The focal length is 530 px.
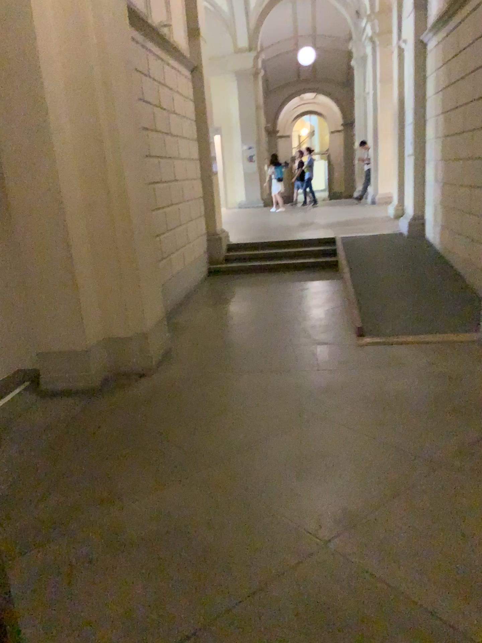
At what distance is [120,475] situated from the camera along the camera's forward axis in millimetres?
2822

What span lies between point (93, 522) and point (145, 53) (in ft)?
12.3

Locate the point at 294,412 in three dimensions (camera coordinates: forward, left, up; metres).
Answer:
(3.39, -0.34, -0.62)

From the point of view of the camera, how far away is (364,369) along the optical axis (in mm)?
3994

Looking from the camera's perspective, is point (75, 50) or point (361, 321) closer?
point (75, 50)

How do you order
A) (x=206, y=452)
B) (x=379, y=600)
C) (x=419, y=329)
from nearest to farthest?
(x=379, y=600) < (x=206, y=452) < (x=419, y=329)

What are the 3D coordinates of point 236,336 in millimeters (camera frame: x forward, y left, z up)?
(4973, 37, -207)

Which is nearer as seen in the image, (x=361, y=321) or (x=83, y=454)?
(x=83, y=454)

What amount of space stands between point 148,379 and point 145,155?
1.87 metres

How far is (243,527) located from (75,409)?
182cm

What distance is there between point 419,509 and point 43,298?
9.64 feet

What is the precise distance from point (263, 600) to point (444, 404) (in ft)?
6.24

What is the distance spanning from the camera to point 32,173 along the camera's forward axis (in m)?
3.60

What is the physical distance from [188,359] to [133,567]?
246cm

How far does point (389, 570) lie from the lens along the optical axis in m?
2.02

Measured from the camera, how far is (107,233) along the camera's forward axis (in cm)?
399

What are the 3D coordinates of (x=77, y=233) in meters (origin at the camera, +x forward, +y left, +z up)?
(3.75, 1.14, 0.57)

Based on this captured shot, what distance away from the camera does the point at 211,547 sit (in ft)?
7.27

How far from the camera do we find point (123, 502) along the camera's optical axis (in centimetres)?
257

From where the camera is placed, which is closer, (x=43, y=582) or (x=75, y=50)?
(x=43, y=582)

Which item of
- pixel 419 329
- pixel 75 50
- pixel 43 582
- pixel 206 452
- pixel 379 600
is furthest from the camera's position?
pixel 419 329

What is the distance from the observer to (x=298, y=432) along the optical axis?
3.13m

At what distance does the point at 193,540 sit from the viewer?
2270mm
